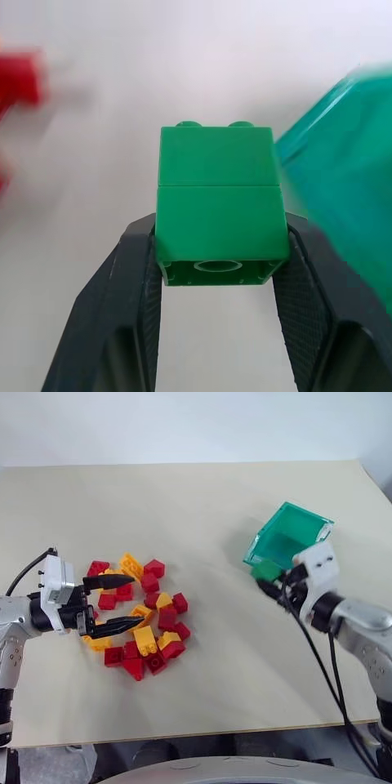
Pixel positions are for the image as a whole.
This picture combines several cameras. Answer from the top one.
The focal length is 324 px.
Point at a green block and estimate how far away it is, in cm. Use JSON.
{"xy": [219, 197], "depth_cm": 8.4}
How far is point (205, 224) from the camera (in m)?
0.080
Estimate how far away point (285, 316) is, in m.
0.081
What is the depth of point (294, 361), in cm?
7.3
